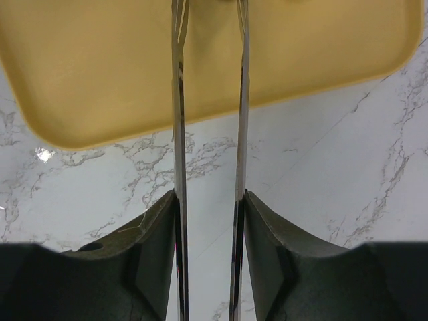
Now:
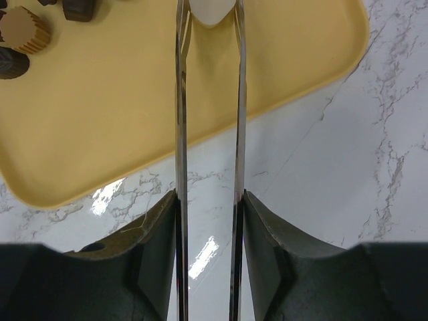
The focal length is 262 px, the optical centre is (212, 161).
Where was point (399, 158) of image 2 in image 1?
[405, 158]
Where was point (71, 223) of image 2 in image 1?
[87, 170]
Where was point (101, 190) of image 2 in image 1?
[128, 140]
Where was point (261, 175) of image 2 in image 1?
[290, 152]
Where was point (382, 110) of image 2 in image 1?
[404, 113]
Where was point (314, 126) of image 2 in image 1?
[347, 115]
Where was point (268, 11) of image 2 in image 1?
out of view
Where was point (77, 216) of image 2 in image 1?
[95, 163]
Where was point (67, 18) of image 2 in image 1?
out of view
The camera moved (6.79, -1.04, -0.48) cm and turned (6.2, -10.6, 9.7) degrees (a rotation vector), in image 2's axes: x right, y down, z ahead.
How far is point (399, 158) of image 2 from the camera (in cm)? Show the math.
In image 1: (405, 158)
Lens distortion: small
Corrected for the turn = (405, 158) rotated by (-6.2, 10.6, -9.7) degrees = (490, 145)
Parallax in x = 490 - 399 = 91 px
Pixels from centre = 490 - 212 = 278 px
Depth = (focal length * move right - pixels from centre * move ahead) / parallax = (262 * 6.79 - 278 * (-0.48)) / 91 = (1778.98 - (-133.44)) / 91 = 1912.42 / 91 = 21.0 cm
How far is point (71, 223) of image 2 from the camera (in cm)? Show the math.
In image 1: (87, 170)
Lens distortion: small
Corrected for the turn = (87, 170) rotated by (-6.2, 10.6, -9.7) degrees = (146, 213)
Parallax in x = 146 - 71 = 75 px
Pixels from centre = 146 - 212 = -66 px
Depth = (focal length * move right - pixels from centre * move ahead) / parallax = (262 * 6.79 - (-66) * (-0.48)) / 75 = (1778.98 - 31.68) / 75 = 1747.3 / 75 = 23.3 cm
